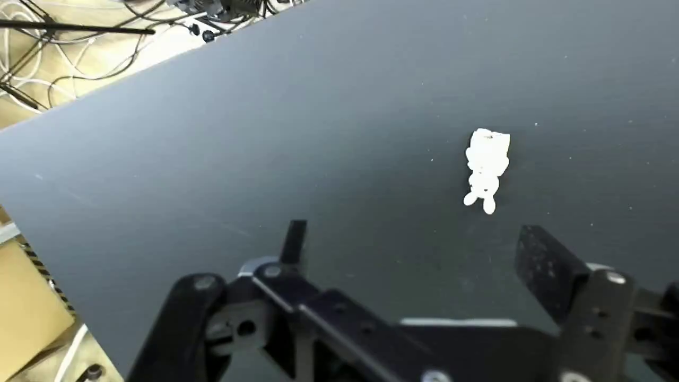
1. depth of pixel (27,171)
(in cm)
Around 52 cm.
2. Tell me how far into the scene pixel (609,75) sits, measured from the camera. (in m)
It's roughly 0.42 m from the lens.
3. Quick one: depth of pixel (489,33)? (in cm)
Depth: 41 cm.
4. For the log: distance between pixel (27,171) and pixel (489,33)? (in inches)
~24 in
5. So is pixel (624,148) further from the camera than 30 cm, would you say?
yes
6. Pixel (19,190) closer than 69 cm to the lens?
yes
